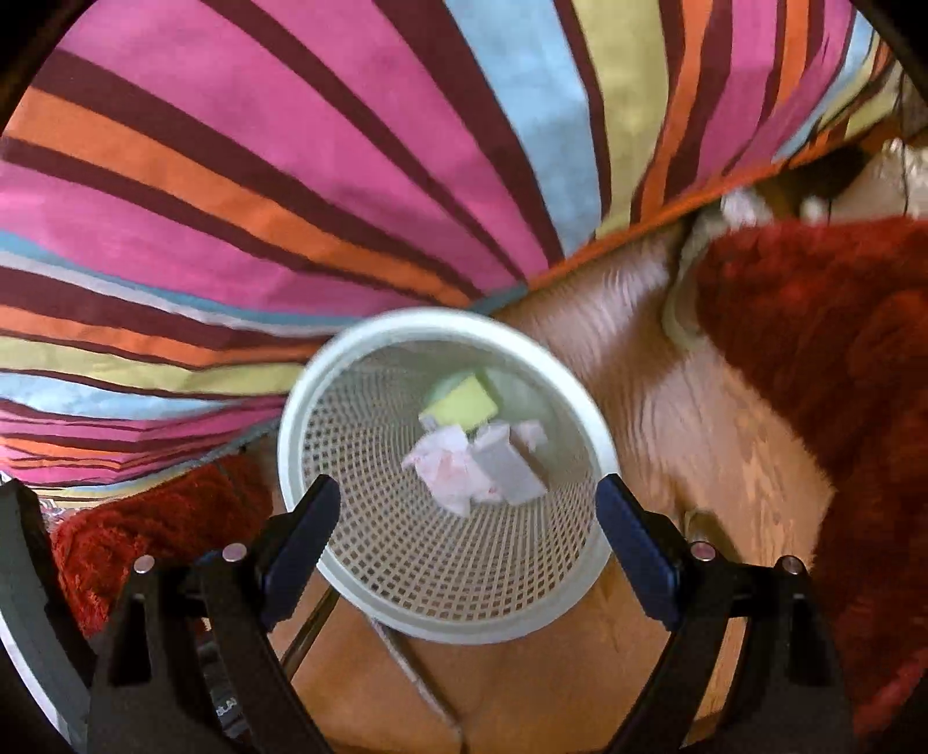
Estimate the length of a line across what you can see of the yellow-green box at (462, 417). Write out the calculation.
Actual size ≈ 4.7 cm
Edges: (446, 395), (471, 429)
Size in pixels = √((471 - 446)² + (429 - 395)²) = 42 px
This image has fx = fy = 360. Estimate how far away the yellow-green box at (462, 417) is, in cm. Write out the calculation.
Depth = focal length · actual size / size in pixels = 360 · 4.7 / 42 = 40.3 cm
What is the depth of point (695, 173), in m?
0.173
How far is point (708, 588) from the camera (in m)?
0.055
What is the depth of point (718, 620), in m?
0.046
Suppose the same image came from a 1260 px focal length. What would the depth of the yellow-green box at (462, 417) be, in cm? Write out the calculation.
Depth = focal length · actual size / size in pixels = 1260 · 4.7 / 42 = 141.0 cm
